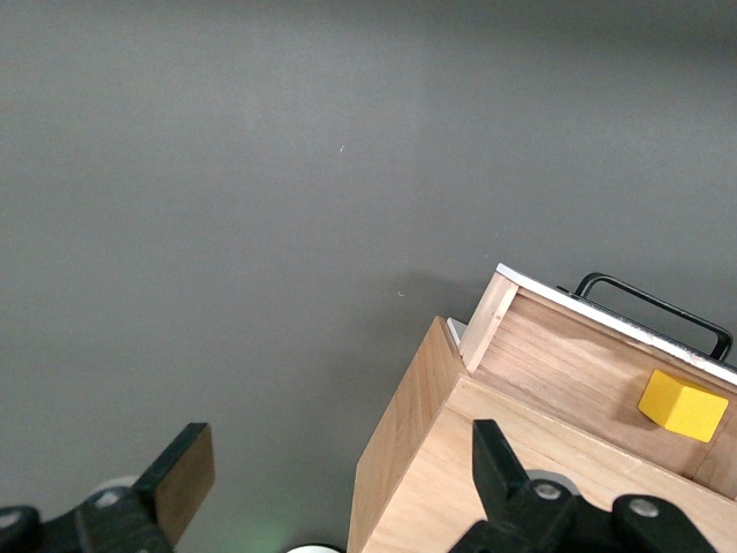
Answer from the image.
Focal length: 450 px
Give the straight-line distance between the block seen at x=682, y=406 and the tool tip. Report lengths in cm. 42.3 centimeters
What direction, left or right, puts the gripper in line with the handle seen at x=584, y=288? Right
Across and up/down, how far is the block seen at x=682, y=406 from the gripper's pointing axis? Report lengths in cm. 31.7 centimeters to the right, then 8.5 centimeters down
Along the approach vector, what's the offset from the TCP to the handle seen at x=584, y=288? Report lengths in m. 0.280 meters
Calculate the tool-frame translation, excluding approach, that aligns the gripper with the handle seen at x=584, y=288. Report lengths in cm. 22.0 centimeters to the right, then 3.1 centimeters up
